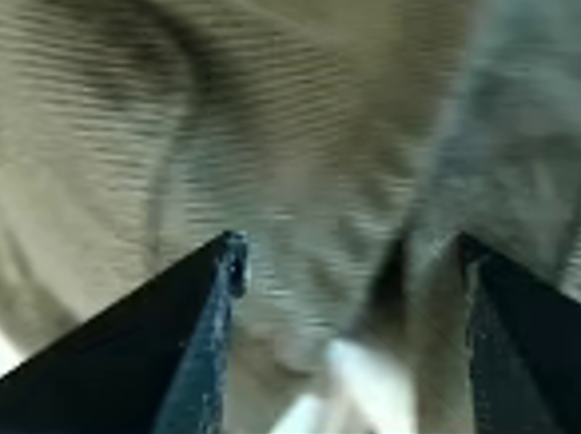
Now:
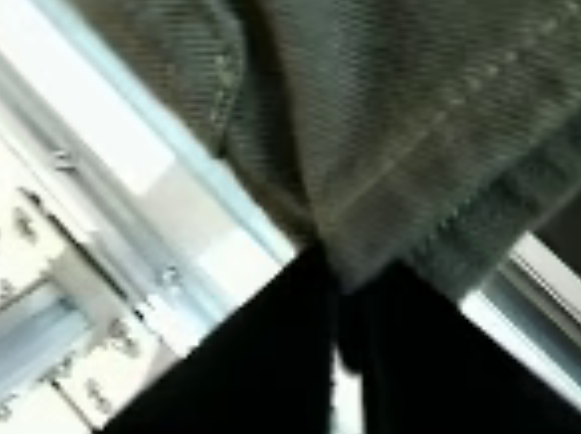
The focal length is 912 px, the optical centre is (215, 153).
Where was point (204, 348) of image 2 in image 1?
on the gripper
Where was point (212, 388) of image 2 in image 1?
on the gripper
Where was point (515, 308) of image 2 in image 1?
out of view
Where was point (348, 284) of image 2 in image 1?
on the gripper
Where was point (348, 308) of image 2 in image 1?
on the gripper
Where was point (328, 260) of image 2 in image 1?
on the gripper
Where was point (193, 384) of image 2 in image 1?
on the gripper
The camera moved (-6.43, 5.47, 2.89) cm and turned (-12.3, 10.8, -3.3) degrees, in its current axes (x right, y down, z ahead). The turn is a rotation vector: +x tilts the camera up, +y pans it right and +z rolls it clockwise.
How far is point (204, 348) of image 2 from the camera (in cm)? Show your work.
In image 1: it moves with the camera, so can't triangulate
Depth by eye ~ 11.6 cm
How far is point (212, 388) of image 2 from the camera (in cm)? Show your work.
In image 1: it moves with the camera, so can't triangulate
Depth by eye ~ 10.5 cm
